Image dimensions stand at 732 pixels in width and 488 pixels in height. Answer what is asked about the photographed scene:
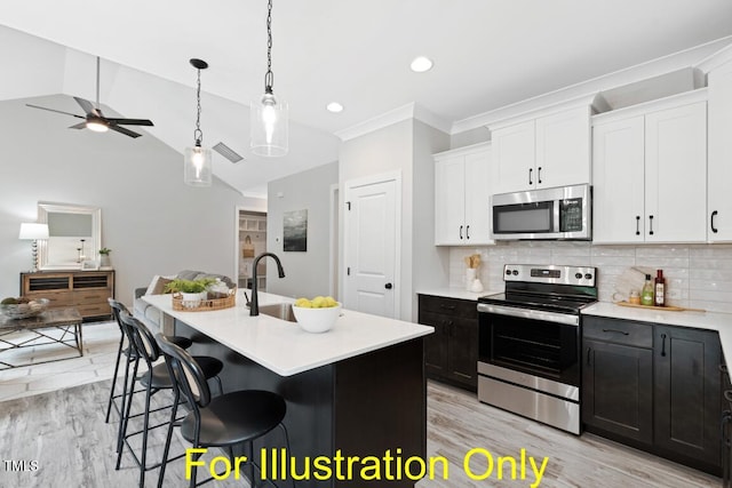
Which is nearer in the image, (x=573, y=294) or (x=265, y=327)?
(x=265, y=327)

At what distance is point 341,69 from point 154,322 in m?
3.60

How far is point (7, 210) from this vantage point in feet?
18.0

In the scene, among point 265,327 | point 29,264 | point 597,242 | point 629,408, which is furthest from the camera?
point 29,264

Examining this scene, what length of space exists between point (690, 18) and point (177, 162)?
7.64 meters

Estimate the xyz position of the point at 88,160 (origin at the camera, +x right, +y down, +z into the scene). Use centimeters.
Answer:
(-484, -146, 613)

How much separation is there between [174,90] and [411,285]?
437 centimetres

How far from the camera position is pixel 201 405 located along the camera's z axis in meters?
1.34

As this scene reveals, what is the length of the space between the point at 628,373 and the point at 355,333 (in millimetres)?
1835

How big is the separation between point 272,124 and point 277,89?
133 cm

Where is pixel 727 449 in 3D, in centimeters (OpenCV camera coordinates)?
(144, 82, 140)

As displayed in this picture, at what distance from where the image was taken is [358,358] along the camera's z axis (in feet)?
5.12

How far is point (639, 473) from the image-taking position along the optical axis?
2051mm

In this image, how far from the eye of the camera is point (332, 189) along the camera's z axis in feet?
19.0

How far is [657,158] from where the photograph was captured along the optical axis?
94.7 inches

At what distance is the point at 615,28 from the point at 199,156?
3.22 m

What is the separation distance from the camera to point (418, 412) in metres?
1.87

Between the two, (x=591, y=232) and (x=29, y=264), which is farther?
(x=29, y=264)

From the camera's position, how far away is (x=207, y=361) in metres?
2.12

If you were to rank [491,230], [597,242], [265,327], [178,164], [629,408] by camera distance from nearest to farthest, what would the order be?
[265,327] → [629,408] → [597,242] → [491,230] → [178,164]

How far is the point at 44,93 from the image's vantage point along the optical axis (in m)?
5.39

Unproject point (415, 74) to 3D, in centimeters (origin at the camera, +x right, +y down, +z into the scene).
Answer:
(40, -136, 282)

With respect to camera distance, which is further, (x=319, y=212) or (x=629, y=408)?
(x=319, y=212)
